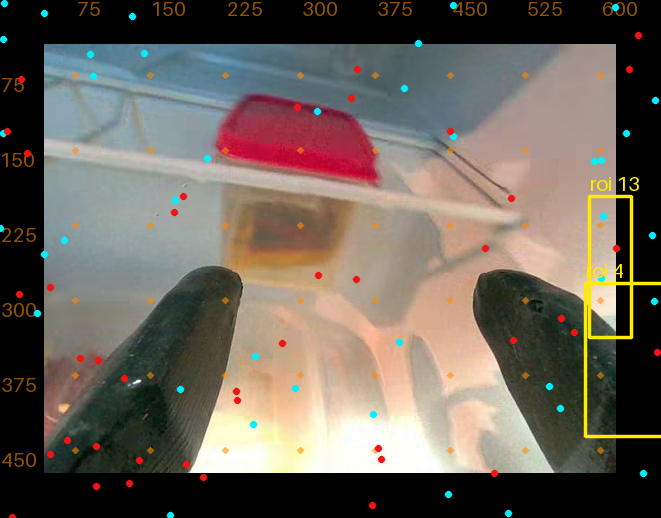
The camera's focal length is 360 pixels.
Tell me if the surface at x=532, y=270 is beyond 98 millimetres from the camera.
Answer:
yes
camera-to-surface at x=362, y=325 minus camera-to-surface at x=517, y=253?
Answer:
114 millimetres
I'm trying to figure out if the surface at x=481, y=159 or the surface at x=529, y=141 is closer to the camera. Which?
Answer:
the surface at x=529, y=141
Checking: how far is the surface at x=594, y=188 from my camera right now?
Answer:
109 millimetres
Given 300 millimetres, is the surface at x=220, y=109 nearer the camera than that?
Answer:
yes
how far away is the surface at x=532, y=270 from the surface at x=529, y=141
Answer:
50 millimetres
